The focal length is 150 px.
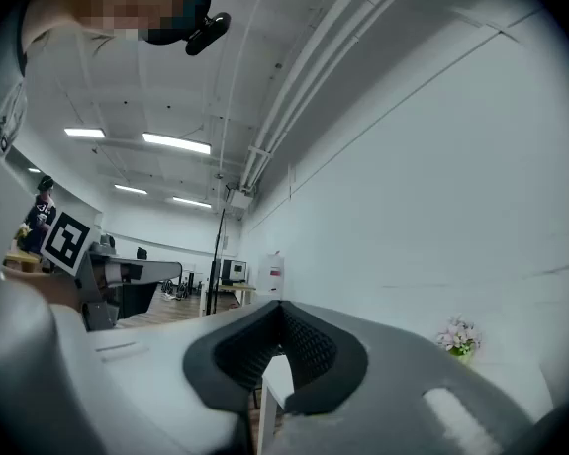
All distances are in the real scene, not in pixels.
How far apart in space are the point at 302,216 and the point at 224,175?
267.7cm

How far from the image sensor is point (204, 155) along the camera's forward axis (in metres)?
2.867

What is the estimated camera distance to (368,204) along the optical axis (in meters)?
0.867

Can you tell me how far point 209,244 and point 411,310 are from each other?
5297mm

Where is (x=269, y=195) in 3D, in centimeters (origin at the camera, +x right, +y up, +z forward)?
(-28.4, 62.0, 284.1)

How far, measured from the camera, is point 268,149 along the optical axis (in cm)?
191.6

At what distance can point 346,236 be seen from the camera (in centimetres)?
98.8

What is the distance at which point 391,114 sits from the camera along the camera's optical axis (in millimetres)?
736

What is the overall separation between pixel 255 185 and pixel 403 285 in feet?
11.871

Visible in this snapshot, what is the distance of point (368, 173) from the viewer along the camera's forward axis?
897mm

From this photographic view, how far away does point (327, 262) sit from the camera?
3.666 feet

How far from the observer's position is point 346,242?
0.979 m

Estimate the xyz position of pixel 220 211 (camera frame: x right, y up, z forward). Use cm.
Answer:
(-222.0, 57.2, 492.3)

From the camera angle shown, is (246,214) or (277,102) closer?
(277,102)

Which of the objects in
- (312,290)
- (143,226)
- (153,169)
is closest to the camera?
(312,290)

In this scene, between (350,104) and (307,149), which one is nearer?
(350,104)

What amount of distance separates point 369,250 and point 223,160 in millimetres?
3268

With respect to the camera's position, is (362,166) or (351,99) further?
(351,99)

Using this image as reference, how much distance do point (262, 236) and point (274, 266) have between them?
112.1 centimetres

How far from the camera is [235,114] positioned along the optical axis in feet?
6.779

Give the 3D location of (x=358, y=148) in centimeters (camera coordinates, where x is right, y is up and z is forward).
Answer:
(55.9, 59.2, 99.6)

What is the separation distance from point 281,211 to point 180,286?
11.899 feet

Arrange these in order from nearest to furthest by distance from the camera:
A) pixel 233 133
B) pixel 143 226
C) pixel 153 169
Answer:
pixel 233 133
pixel 153 169
pixel 143 226
